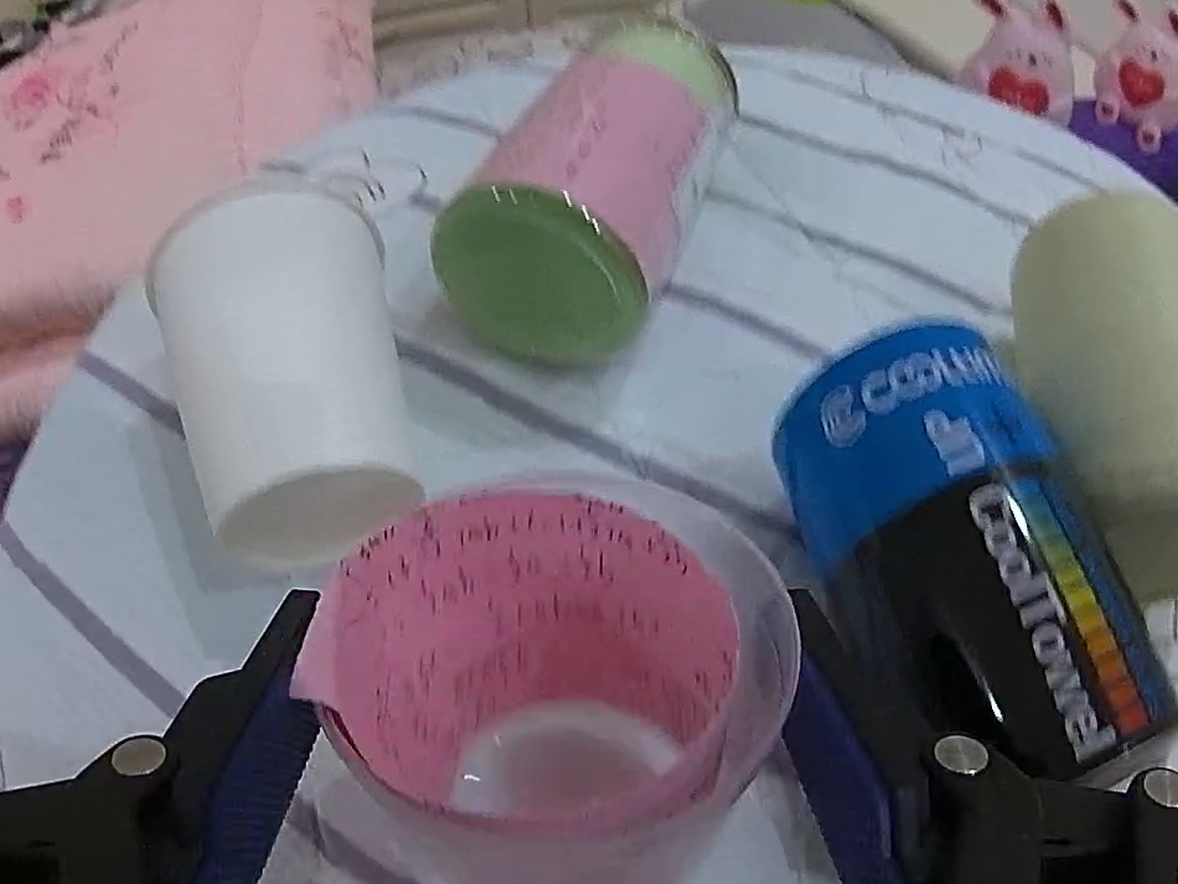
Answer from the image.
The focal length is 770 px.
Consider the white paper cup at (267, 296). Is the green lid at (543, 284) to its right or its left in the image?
right
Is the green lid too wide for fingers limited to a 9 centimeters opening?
no
